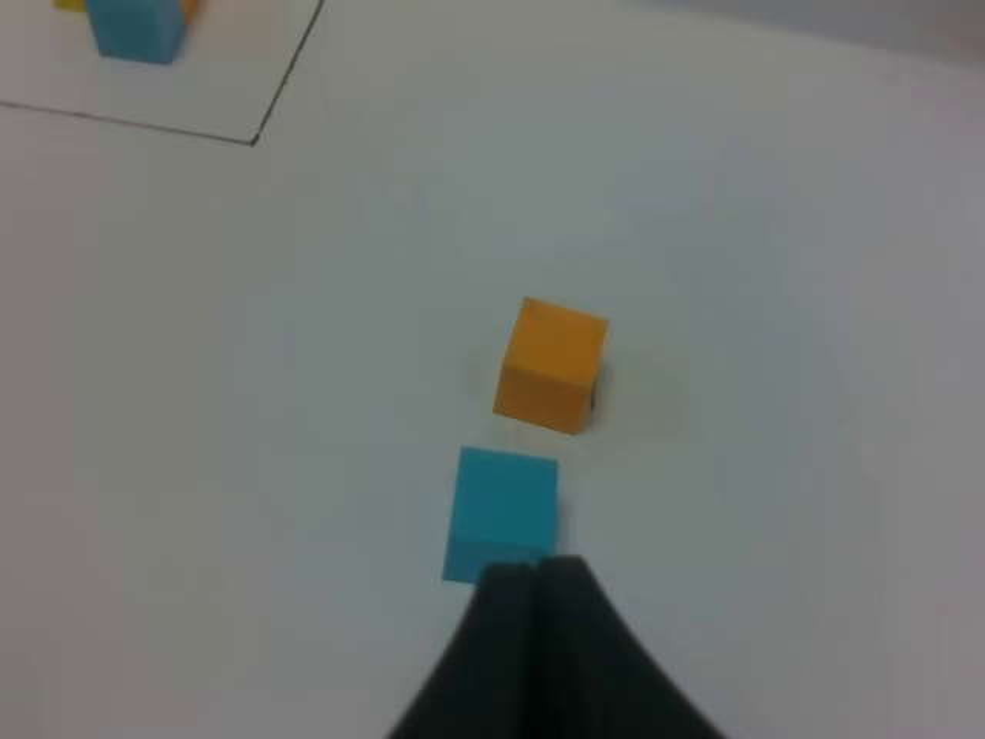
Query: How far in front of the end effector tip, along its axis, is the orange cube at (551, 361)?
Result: About 27.3 centimeters, forward only.
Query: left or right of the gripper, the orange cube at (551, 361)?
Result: Right, I think.
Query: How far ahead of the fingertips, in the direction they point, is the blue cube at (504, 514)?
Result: About 20.7 centimeters along the axis.
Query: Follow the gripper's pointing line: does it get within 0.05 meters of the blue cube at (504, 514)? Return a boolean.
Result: False
